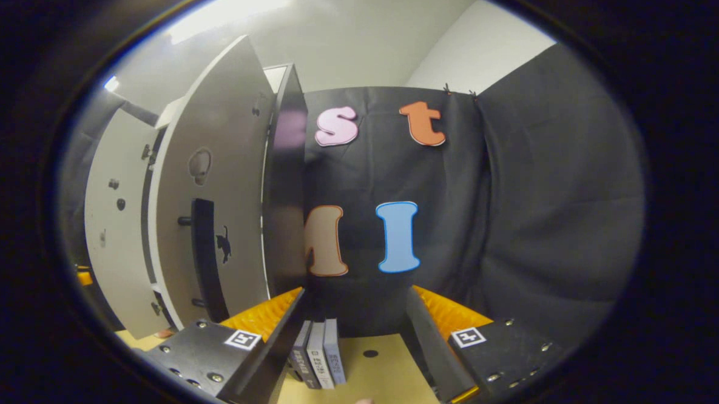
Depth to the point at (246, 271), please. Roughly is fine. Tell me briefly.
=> The range from the camera to the point at (246, 271) is 27 cm.
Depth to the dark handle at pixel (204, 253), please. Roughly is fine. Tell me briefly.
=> The range from the camera to the dark handle at pixel (204, 253) is 14 cm.
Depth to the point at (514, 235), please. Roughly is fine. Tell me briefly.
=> The range from the camera to the point at (514, 235) is 60 cm.
